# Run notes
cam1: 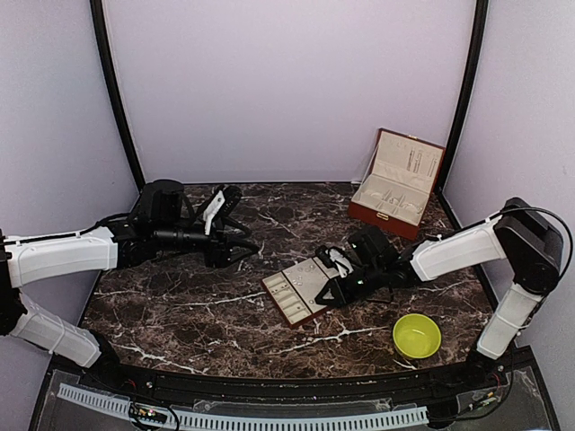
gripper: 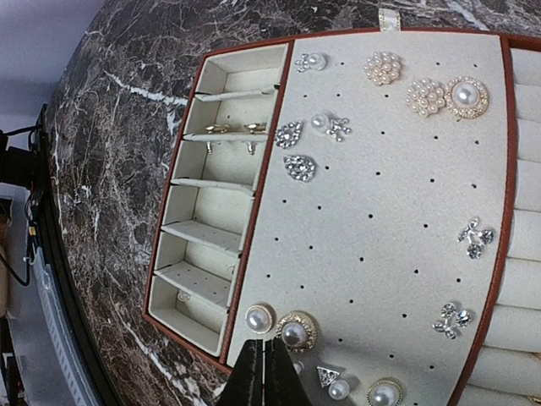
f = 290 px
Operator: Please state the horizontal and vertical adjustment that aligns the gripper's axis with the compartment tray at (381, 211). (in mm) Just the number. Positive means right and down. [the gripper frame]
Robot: [38, -47]
